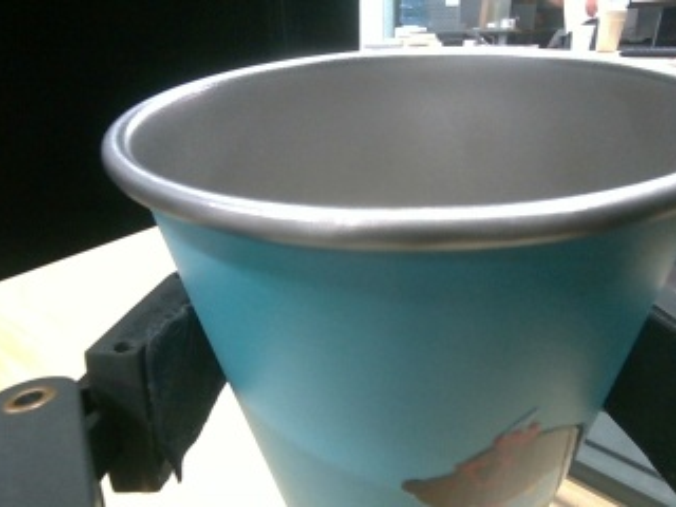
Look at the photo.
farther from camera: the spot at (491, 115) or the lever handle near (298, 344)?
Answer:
not in frame
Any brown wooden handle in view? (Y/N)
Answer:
N
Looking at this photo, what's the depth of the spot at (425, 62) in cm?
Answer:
10
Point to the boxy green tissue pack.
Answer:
can't see any boxy green tissue pack
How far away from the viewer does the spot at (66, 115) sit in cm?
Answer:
94
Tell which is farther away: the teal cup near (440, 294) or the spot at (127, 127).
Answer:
spot at (127, 127)
